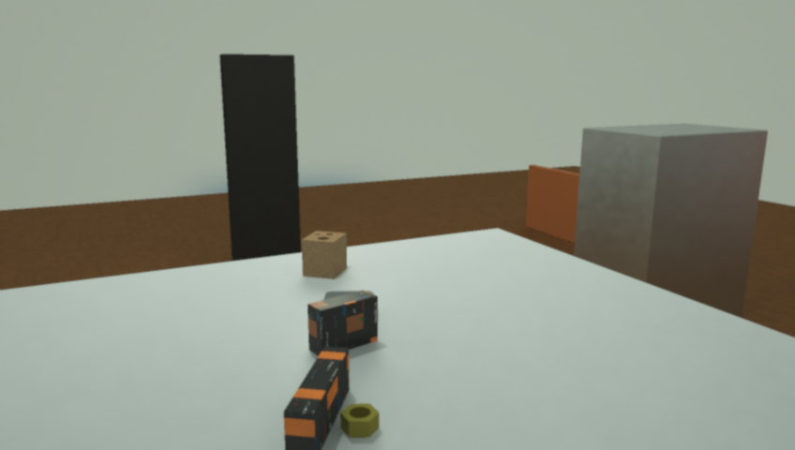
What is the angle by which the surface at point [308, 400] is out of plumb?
about 90 deg
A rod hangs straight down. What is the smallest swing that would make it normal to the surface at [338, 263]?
about 90 deg
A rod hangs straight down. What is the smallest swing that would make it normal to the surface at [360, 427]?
about 90 deg
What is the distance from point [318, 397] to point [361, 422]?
about 2 inches
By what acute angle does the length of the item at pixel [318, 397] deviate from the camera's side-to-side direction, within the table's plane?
about 81 deg
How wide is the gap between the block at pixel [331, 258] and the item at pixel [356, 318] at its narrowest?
about 9 inches
